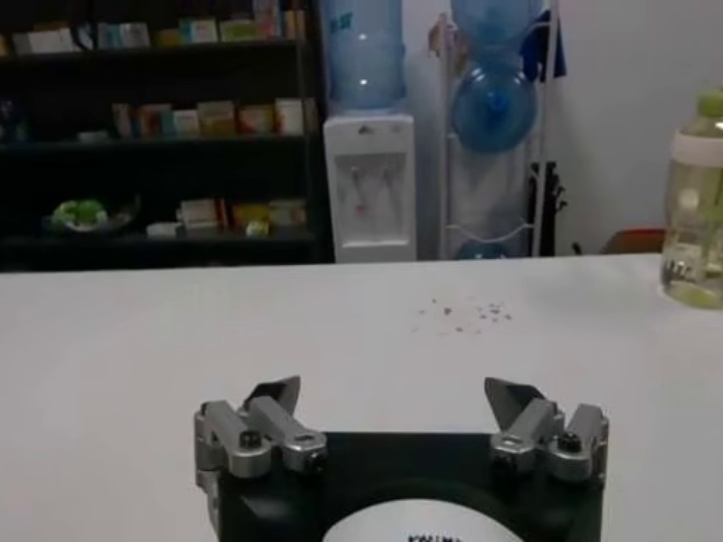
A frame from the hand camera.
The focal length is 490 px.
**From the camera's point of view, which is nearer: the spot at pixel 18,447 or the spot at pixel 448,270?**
The spot at pixel 18,447

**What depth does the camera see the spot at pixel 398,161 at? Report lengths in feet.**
5.3 ft

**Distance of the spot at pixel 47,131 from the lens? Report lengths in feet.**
6.8 ft

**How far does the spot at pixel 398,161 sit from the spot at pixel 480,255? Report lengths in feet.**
1.7 ft

